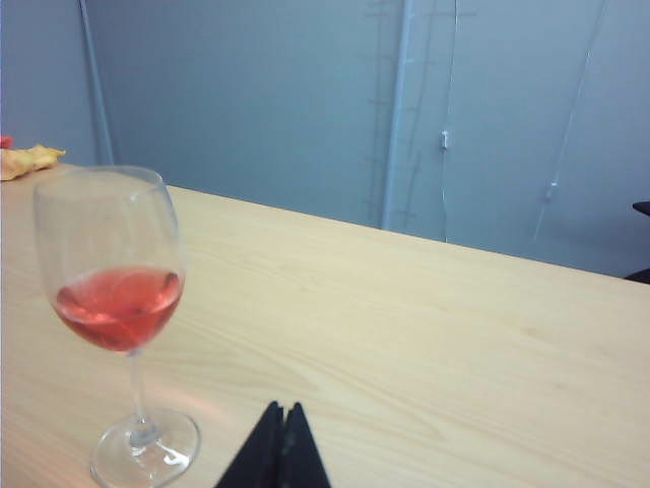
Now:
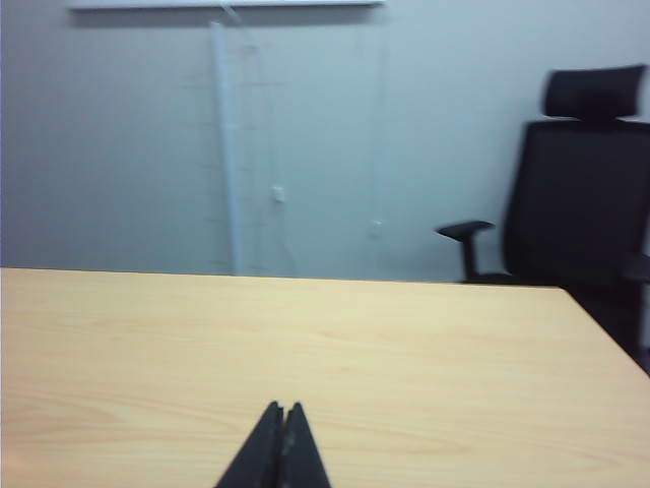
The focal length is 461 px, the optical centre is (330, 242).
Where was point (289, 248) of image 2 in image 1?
[445, 200]
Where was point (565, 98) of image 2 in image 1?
out of view
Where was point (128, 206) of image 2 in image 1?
[293, 135]
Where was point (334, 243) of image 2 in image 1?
[497, 202]
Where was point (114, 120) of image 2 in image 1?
[292, 46]
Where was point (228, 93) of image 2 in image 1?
[410, 23]
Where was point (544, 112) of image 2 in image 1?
out of view
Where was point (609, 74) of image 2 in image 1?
out of view
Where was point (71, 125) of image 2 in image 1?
[252, 48]
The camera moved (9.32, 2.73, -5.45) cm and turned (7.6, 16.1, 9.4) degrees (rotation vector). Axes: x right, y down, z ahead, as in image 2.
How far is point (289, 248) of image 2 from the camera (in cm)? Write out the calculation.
Match in image 1: (445, 200)
Lens distortion: small
Corrected for the turn = (445, 200) rotated by (-7.6, -16.1, -9.4) degrees = (310, 255)
Shift in x = 310 − 289 = 21 px
Pixels from centre = 310 − 330 = -20 px
Depth = (focal length × move right − pixels from centre × move ahead) / shift = (461 × 9.32 − (-20) × (-5.45)) / 21 = (4296.52 − 109) / 21 = 4187.52 / 21 = 199.4 cm
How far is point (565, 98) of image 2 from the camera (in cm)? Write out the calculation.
Match in image 1: out of view, so can't triangulate
Estimated depth ≈ 150.1 cm
